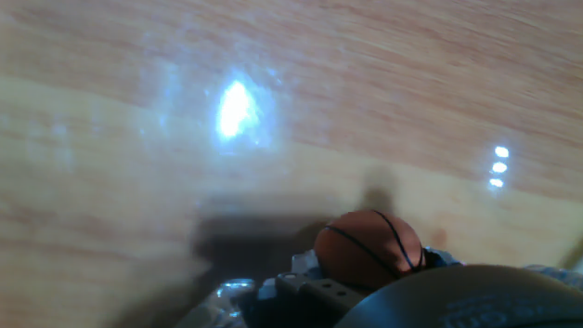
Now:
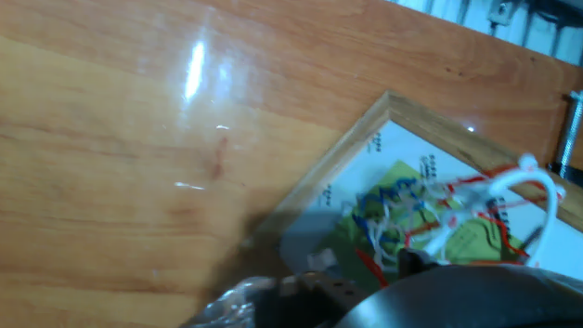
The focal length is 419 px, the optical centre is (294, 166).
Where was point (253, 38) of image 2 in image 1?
[479, 77]
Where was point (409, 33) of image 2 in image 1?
out of view
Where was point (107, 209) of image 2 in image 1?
out of view
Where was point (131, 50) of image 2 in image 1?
[304, 107]
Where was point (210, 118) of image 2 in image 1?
[421, 203]
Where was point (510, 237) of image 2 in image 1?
out of view
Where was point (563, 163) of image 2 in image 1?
out of view
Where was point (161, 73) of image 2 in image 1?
[348, 140]
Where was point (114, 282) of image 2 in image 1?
out of view
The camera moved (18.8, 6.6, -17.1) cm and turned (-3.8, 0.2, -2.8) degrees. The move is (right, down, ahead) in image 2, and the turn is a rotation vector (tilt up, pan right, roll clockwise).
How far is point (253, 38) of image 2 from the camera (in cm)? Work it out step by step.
Match in image 1: (479, 77)
Lens distortion: small
Without the rotation = (479, 77) rotated by (3.8, -0.2, 2.8) degrees = (485, 57)
Disparity in x = 485 − 253 = 232 px
Pixels from centre = 485 − 294 = 191 px
Depth = (focal length × move right − pixels from centre × move ahead) ÷ disparity = (419 × 18.8 − 191 × (-17.1)) ÷ 232 = (7877.2 − (-3266.1)) ÷ 232 = 11143.3 ÷ 232 = 48.0 cm
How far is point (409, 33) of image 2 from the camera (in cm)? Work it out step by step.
Match in image 1: out of view, so can't triangulate
Depth ≈ 51.3 cm
